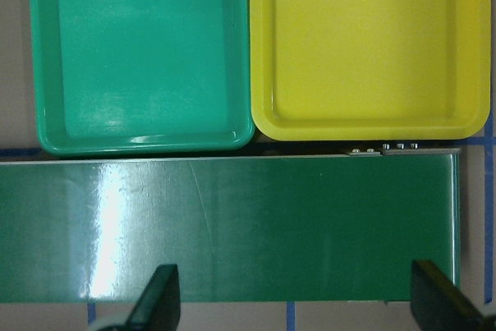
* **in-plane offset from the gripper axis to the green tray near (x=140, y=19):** 6 in to the left and 6 in up.
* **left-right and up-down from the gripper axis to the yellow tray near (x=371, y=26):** 4 in to the right and 6 in up.
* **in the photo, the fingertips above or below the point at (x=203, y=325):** Above.
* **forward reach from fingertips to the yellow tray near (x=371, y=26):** 12 in.
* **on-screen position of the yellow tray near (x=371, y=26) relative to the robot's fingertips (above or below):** Above.
